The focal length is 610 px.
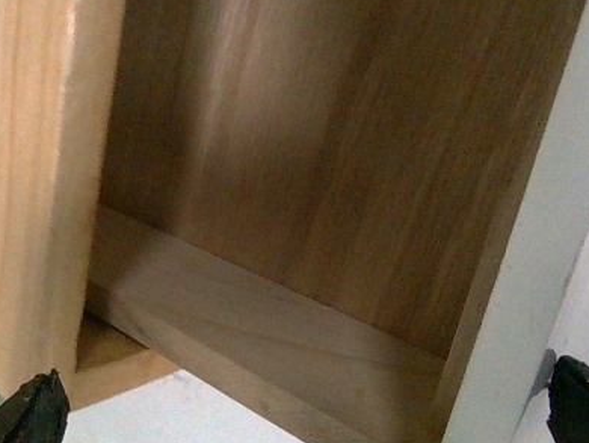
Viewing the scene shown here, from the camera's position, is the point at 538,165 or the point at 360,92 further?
the point at 360,92

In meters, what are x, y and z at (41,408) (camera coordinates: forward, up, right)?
(0.086, -0.028, -0.038)

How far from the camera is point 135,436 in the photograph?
42.7 centimetres

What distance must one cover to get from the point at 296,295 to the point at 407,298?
0.035m

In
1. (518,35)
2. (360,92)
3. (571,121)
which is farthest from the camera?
(360,92)

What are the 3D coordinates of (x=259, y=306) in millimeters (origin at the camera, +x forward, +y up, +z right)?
(174, -24, -11)

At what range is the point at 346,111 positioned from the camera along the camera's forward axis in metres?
0.174

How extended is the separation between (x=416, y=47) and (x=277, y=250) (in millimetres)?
72

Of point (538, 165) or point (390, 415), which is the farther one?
point (390, 415)

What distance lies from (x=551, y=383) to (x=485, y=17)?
3.54 inches

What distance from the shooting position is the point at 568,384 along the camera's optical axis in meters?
0.097

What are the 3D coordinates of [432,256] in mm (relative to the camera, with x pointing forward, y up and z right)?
(166, -9, 37)

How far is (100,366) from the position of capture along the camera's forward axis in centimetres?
14.1

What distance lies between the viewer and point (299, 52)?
0.585ft

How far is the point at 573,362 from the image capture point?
99 millimetres

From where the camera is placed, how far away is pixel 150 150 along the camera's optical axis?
0.695ft

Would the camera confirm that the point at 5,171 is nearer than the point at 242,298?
Yes

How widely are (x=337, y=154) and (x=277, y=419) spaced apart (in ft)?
0.258

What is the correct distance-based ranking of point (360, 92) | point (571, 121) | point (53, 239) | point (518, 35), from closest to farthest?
point (571, 121)
point (53, 239)
point (518, 35)
point (360, 92)

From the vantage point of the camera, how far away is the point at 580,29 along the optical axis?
0.261 feet

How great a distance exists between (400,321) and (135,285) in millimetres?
75

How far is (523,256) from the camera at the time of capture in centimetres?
8.6

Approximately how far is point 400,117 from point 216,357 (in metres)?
0.080
